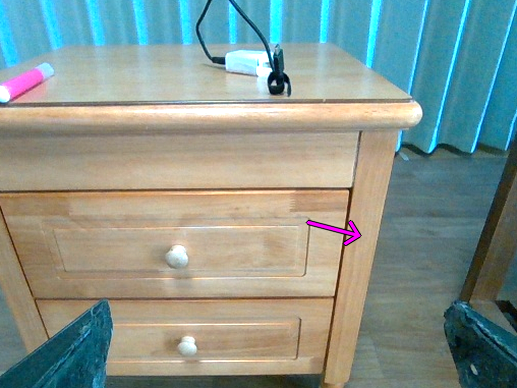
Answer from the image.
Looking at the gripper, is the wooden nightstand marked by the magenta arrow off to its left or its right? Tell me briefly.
Right.
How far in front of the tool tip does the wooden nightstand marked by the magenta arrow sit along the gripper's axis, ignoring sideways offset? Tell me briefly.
Roughly 0.307 meters ahead of the tips.
